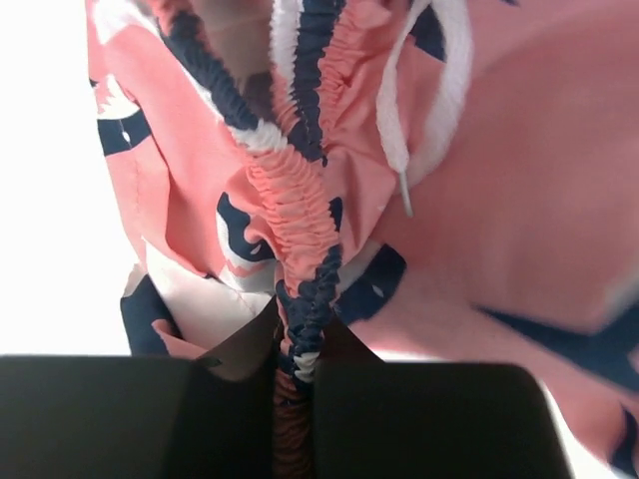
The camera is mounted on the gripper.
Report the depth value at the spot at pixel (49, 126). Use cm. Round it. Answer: approximately 16 centimetres
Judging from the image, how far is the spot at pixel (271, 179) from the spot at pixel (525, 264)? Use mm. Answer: approximately 96 millimetres
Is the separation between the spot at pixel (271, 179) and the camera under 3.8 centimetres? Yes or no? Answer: no
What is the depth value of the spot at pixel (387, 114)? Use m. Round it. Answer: approximately 0.12 metres
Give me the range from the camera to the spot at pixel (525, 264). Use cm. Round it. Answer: approximately 13 centimetres
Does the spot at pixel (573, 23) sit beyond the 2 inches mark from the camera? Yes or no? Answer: yes
